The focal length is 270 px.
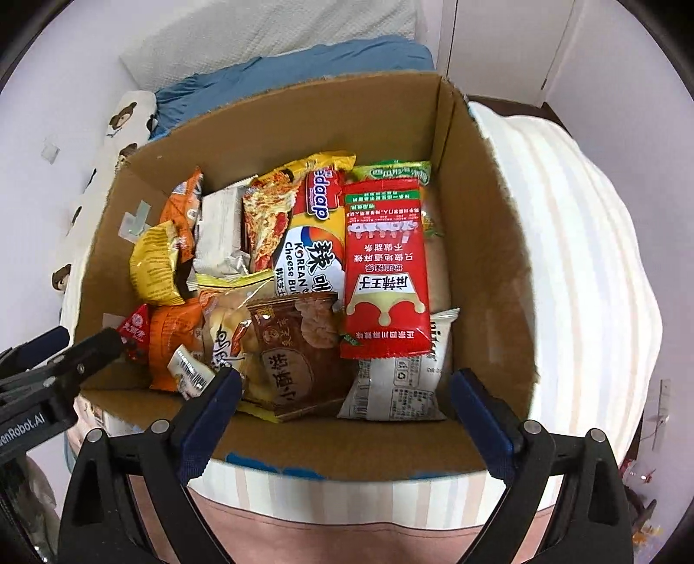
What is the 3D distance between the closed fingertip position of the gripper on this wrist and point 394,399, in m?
0.06

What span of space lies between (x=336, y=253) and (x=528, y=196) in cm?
20.1

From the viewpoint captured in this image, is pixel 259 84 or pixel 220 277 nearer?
pixel 220 277

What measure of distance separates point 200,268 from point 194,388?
4.27 inches

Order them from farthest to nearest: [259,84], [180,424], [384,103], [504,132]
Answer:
[259,84] → [504,132] → [384,103] → [180,424]

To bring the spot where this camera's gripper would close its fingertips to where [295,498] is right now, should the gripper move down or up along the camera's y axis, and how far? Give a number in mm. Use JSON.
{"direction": "down", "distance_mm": 138}

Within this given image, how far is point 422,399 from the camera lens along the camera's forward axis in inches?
6.68

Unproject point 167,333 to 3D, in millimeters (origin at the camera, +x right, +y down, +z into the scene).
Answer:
(-165, 37, 196)

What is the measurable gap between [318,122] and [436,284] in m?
0.16

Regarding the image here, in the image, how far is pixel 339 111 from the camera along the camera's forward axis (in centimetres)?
17.1

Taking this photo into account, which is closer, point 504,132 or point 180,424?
point 180,424

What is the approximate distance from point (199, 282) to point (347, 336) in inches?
5.40

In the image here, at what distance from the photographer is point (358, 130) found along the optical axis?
0.19 metres

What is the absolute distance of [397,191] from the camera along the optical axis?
0.599 ft

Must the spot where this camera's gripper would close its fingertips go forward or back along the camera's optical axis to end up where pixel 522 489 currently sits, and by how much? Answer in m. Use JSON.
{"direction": "back", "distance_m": 0.087}

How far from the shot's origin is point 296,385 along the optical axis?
17.1cm

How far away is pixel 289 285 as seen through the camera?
0.19 m

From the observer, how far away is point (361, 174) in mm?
220

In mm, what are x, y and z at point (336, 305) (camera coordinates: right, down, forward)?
(-11, 9, 183)

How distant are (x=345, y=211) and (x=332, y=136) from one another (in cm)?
7.3

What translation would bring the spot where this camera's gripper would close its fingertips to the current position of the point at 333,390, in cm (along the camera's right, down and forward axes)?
(-1.4, 3.3, 5.1)

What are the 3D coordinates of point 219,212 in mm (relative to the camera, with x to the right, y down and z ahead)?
(-125, -76, 223)

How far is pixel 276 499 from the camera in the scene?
17.3 centimetres

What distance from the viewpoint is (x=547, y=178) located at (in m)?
0.21

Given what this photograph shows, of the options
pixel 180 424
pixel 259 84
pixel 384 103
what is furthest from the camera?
pixel 259 84

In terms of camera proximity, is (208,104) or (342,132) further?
(208,104)

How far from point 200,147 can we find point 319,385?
227mm
